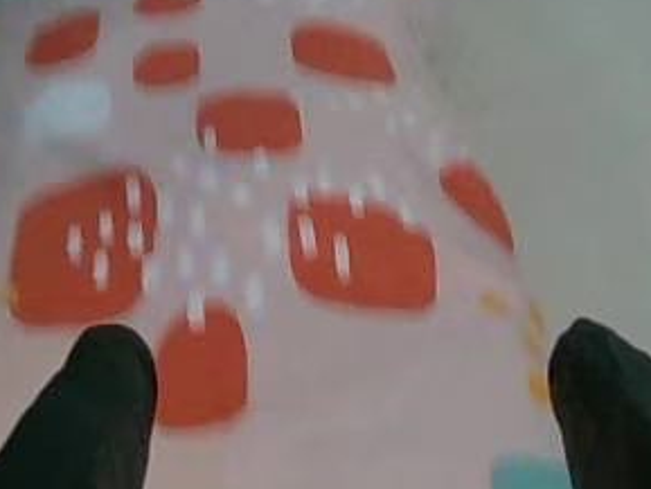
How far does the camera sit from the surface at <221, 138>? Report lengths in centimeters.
About 41.9cm.

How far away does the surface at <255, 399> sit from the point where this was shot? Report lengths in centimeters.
Roughly 32.4cm.

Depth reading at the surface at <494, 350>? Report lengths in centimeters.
Its depth is about 35.4cm.

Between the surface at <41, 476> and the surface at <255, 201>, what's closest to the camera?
The surface at <41, 476> is closer.

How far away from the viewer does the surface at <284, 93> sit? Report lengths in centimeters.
Estimated at 44.8cm.

